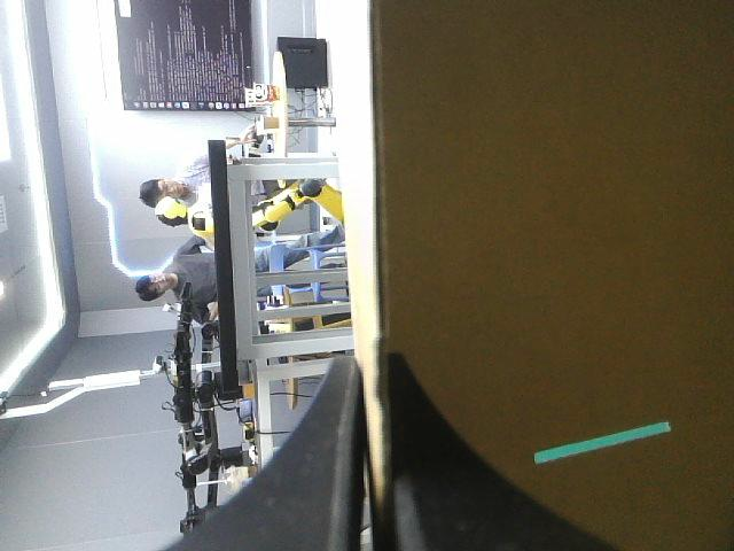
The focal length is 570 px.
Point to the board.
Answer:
(539, 229)

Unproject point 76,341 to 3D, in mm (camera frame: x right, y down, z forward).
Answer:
(-2564, 850, 5130)

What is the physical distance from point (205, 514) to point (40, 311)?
10.392ft

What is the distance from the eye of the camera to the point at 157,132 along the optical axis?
500.0cm

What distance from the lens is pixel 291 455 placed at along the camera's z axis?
0.08 m

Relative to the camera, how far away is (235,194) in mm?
1594

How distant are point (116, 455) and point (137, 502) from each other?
497 millimetres

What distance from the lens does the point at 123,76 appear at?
15.766 feet

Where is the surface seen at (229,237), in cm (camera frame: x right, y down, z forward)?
(-37.5, -2.8, 160.7)

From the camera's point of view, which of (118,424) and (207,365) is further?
(118,424)

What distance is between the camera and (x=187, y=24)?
4802 mm

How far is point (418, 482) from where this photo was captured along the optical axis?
72 millimetres

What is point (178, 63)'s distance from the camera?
4.87 m

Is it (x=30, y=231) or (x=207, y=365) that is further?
(x=30, y=231)

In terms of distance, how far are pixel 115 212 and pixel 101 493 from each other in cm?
256.8

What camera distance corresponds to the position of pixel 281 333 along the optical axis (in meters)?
1.78

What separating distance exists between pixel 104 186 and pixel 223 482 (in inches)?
135.62

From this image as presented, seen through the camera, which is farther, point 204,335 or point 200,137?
point 200,137
